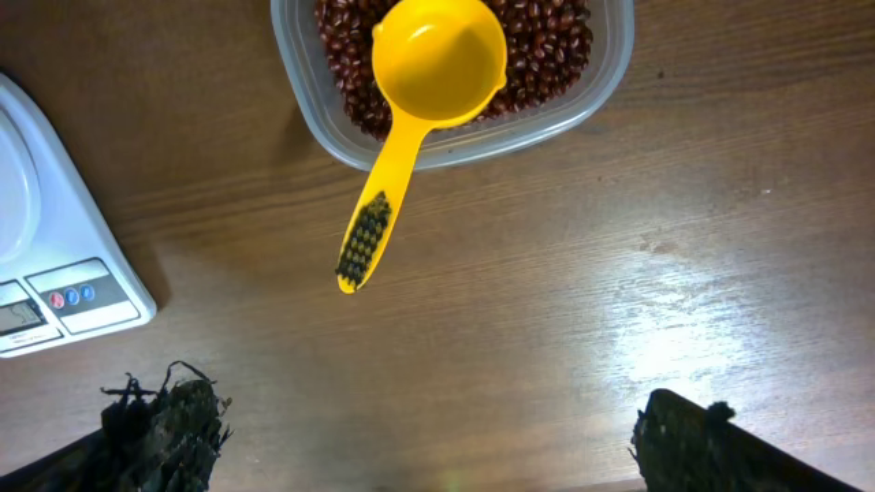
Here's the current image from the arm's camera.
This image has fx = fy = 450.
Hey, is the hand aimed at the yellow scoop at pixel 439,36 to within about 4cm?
no
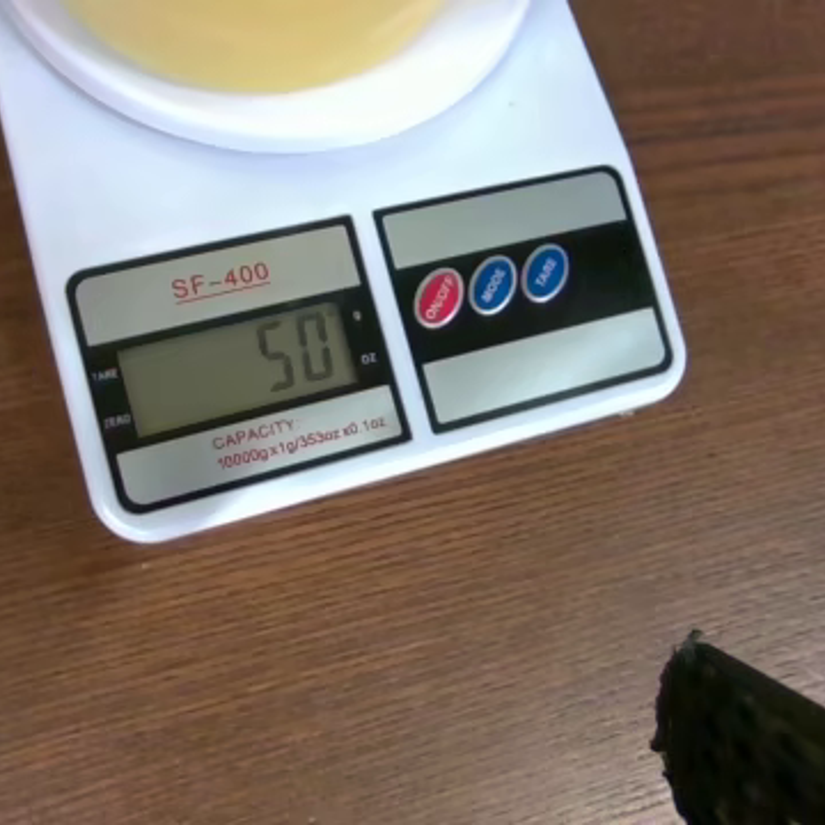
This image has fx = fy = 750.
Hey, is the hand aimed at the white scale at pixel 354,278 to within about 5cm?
yes
